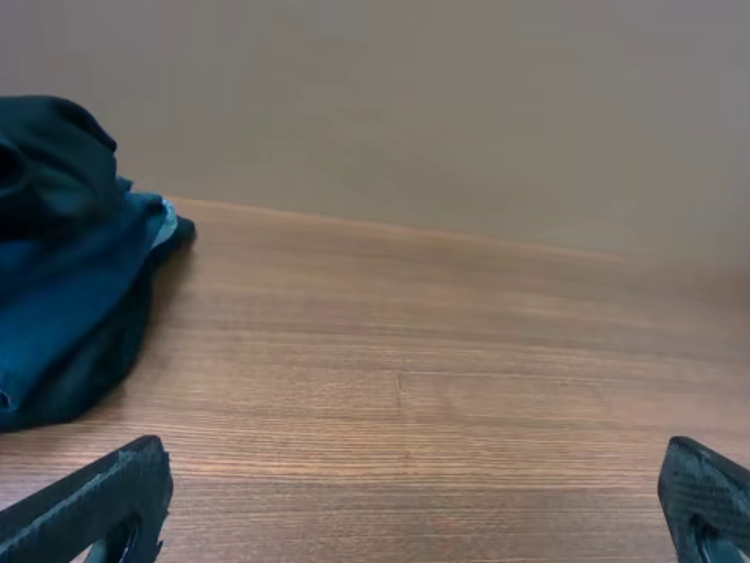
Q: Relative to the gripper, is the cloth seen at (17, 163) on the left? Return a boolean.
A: true
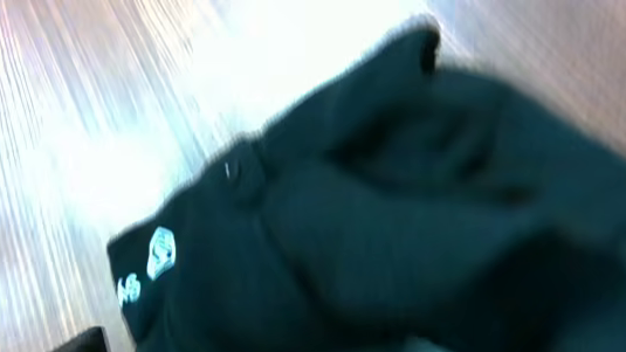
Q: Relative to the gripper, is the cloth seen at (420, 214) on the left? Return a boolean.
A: false
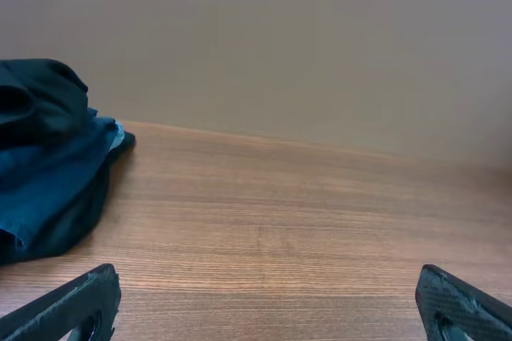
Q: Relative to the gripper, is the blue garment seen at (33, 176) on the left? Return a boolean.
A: true
